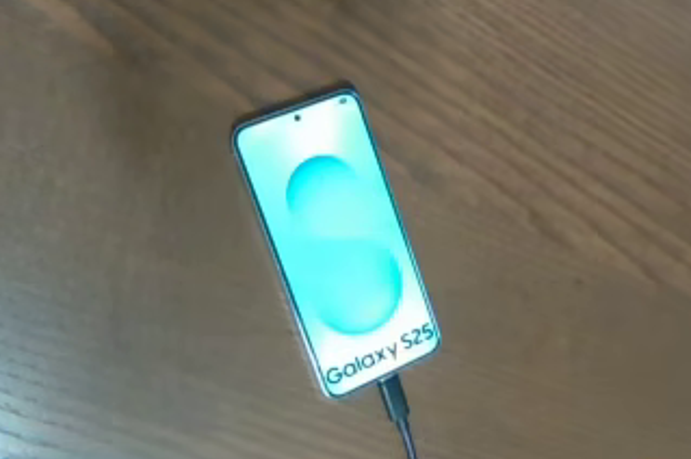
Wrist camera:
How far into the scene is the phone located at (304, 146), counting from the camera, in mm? approx. 348 millimeters
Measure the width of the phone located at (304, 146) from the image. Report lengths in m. approx. 0.070 meters
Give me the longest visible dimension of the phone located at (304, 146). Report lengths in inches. approx. 5.7 inches
